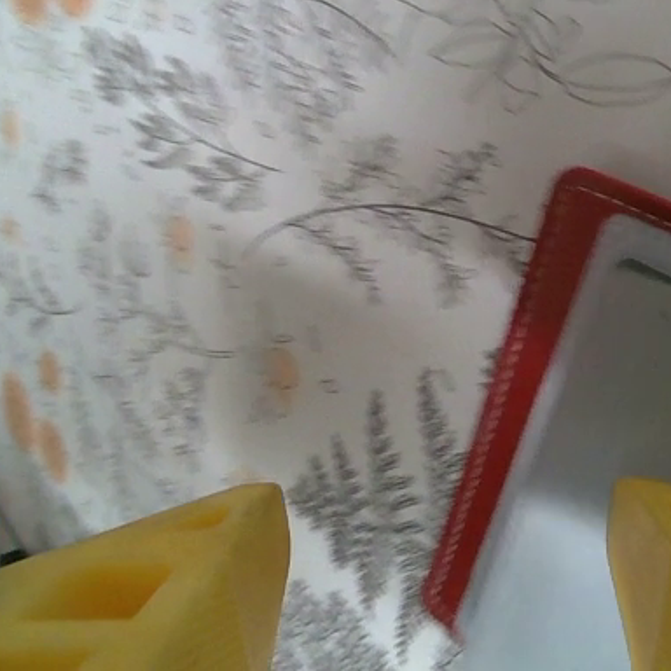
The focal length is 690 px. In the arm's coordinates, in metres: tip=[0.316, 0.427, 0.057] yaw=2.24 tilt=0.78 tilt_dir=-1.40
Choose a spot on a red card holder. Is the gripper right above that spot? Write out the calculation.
Red card holder: at (514, 357)
Going straight down, the gripper lands at: (590, 429)
Offset right in the picture ≈ -0.017 m
Offset up in the picture ≈ 0.011 m
Picture right, in the arm's axes = (cos(yaw), sin(yaw)) = (cos(2.24), sin(2.24)) = (-0.620, 0.784)
Picture up, in the arm's axes = (-sin(yaw), cos(yaw)) = (-0.784, -0.620)
Move = offset right × picture right + offset up × picture up = -0.017 × (-0.620, 0.784) + 0.011 × (-0.784, -0.620) = (0.002, -0.020) m
Target = tip + move = (0.316, 0.427) + (0.002, -0.020) = (0.318, 0.407) m
Length of the move = √(0.002² + (-0.020)²) = 0.02010 m
Lined up (within 0.02 m)? 0.02010 ≥ 0.02, so no
